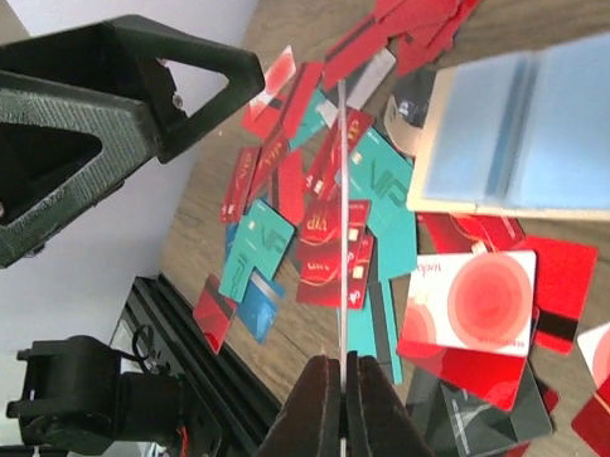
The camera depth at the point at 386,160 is 368 mm.
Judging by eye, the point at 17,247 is 165 mm from the camera.
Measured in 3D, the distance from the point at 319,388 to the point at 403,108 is 324 mm.
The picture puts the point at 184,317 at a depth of 586 mm.
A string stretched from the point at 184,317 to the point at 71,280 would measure 245 mm.
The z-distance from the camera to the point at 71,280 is 729 mm.
